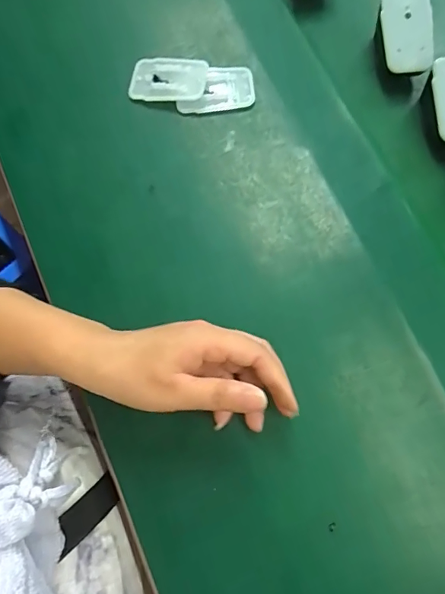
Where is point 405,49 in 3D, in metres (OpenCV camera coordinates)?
(0.157, -0.211, 0.361)

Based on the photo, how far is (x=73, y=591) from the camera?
0.289 m

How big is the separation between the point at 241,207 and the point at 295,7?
8.56 inches

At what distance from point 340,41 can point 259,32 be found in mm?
80

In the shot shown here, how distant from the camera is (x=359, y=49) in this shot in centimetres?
41.0

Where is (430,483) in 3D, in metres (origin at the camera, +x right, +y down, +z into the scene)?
(0.147, 0.132, 0.291)

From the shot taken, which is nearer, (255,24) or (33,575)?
(33,575)

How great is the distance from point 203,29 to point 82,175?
30.8 centimetres

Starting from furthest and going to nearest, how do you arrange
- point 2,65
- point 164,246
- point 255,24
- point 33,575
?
point 2,65 → point 255,24 → point 164,246 → point 33,575

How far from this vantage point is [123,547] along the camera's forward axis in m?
0.322

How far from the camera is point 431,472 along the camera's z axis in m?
0.292

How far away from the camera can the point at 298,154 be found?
0.364 metres

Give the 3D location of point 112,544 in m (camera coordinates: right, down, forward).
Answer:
(-0.082, 0.184, 0.316)

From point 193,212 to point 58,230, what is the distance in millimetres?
115

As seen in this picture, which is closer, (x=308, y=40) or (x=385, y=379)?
(x=385, y=379)

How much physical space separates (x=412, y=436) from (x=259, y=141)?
26.8 centimetres

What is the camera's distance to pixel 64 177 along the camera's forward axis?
1.189ft

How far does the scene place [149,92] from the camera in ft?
1.259

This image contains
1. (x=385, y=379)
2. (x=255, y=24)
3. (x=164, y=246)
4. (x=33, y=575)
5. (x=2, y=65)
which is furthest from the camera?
(x=2, y=65)

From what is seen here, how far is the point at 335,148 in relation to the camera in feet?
1.205

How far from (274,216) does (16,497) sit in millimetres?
263

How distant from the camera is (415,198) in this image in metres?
0.355

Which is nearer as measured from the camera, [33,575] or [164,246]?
[33,575]
